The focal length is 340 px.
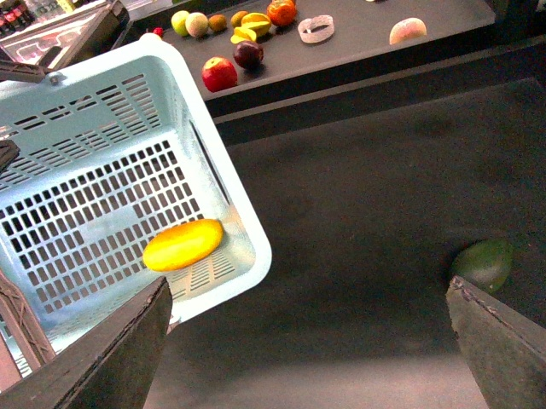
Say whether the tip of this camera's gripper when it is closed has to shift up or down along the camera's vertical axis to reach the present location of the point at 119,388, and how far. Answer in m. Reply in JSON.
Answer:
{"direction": "down", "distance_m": 0.018}

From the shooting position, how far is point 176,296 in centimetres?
37.7

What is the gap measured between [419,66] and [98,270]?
67.3 cm

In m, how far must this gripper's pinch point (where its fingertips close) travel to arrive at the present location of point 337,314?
0.413

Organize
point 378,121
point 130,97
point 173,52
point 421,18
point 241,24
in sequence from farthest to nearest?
point 241,24
point 421,18
point 378,121
point 130,97
point 173,52

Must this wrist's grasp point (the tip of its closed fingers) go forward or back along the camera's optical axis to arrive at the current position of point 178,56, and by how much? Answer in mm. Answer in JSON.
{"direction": "forward", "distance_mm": 245}

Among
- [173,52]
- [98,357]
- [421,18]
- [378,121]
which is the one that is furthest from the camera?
[421,18]

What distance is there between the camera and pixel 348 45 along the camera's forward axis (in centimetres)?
89.8

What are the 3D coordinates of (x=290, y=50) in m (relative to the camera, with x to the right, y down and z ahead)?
(0.050, -0.459, 0.980)

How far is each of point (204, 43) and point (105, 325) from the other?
1.285 meters

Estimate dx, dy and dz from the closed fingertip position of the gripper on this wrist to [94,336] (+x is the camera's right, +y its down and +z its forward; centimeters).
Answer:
(-4.5, 0.4, -3.0)

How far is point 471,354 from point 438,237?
0.461m

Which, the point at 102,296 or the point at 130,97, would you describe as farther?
the point at 102,296

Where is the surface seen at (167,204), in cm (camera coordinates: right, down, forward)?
(-16.6, -0.7, 53.3)

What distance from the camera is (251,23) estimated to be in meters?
1.062

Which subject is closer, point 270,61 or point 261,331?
point 261,331

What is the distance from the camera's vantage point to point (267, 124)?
28.81 inches

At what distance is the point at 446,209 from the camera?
53.0 centimetres

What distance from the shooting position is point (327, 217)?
1.933 ft

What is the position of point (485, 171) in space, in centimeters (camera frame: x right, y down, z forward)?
(34.5, -6.0, 54.8)

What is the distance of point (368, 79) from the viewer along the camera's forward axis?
0.671m

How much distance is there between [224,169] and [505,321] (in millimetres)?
301

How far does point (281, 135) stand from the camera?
75.9 cm

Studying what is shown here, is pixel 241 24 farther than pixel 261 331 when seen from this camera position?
Yes

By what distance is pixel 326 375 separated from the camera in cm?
44.2

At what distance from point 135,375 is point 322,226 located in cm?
51.3

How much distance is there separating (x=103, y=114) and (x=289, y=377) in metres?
0.412
